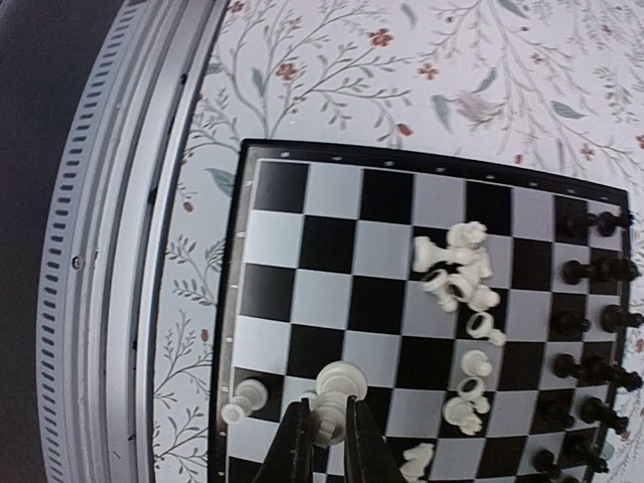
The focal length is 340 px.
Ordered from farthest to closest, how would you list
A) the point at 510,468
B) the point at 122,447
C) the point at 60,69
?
the point at 60,69, the point at 122,447, the point at 510,468

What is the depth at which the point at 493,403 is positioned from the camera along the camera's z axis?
0.174m

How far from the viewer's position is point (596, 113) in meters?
0.209

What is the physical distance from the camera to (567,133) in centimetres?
20.8

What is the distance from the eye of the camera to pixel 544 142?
0.686 feet

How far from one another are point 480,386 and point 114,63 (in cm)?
37.9

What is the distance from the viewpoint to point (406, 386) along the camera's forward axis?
7.10 inches

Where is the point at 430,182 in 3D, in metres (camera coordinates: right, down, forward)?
(0.063, -0.033, 0.195)

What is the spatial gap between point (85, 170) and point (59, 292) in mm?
103

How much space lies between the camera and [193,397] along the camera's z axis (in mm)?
205

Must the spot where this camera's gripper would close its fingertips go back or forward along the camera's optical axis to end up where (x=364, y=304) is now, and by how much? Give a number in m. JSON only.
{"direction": "forward", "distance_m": 0.095}

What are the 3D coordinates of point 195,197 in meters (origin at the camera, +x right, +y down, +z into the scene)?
(-0.087, -0.028, 0.223)

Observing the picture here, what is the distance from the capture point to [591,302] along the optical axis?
176mm

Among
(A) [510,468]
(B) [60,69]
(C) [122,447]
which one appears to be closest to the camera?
(A) [510,468]

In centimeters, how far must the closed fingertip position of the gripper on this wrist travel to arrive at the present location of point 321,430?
1.6

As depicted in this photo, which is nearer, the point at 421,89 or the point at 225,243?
the point at 225,243

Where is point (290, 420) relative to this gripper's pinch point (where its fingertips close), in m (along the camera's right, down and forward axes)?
(-0.010, -0.007, -0.015)

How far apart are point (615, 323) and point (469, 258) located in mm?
120

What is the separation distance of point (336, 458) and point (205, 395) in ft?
0.568

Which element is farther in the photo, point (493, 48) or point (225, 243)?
point (493, 48)

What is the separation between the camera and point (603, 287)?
0.578 ft

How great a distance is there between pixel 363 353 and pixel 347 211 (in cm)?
8.1

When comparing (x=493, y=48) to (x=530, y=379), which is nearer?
(x=530, y=379)

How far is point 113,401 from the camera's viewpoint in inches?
8.19

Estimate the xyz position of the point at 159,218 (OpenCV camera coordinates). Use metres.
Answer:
(-0.116, -0.014, 0.223)

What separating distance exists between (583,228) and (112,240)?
12.87 inches

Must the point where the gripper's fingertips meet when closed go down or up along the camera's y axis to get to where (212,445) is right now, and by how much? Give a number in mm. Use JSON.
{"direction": "down", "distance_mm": 80}
